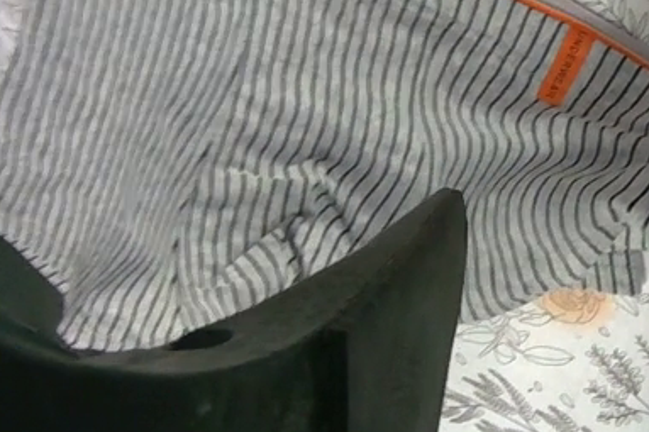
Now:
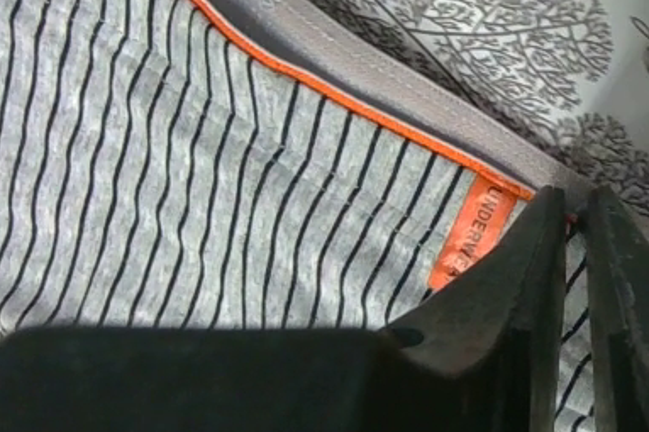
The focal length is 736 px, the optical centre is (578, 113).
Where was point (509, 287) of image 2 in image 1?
on the gripper
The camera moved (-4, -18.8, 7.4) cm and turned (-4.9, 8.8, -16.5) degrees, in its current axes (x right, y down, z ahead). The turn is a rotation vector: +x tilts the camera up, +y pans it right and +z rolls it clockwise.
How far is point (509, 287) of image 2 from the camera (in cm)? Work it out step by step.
Same point in image 1: it moves with the camera, so can't triangulate
Estimated depth ~ 9.4 cm
